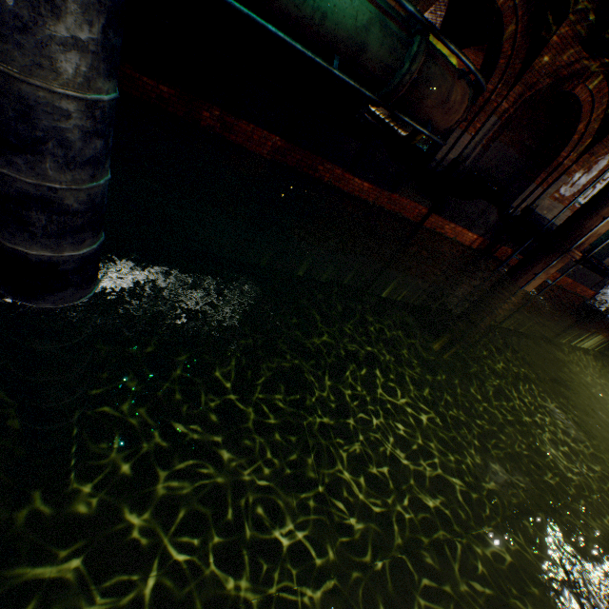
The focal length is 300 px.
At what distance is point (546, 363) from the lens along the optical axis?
17.3 meters

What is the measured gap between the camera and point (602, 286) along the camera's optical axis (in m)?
15.1

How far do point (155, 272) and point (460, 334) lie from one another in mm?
10642

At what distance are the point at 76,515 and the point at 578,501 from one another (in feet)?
46.1

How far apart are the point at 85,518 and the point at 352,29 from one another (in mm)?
8076

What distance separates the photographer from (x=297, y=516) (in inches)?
232

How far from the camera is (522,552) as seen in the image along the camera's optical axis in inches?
297

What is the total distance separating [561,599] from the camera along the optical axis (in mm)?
6816

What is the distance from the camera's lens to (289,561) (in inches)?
207

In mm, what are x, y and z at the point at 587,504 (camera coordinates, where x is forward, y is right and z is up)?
(10195, 9478, -6707)

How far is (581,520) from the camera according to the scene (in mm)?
9430

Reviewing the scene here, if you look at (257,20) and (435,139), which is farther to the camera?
(435,139)

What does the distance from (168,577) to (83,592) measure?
3.46ft

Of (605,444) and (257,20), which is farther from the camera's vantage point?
(605,444)

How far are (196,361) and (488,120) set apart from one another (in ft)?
37.8

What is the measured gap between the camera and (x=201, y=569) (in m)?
4.70

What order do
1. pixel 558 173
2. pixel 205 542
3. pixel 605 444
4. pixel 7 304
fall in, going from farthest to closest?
pixel 605 444, pixel 558 173, pixel 205 542, pixel 7 304

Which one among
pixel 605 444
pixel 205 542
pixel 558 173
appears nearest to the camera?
pixel 205 542

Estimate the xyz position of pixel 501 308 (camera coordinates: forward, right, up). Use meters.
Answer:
(10.77, 6.99, -0.15)

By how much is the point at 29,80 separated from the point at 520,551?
1146cm

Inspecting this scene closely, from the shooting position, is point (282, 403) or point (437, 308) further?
point (437, 308)

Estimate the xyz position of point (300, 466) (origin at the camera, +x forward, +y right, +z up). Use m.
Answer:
(6.54, -0.09, -3.48)

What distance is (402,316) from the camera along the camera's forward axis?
40.2 feet
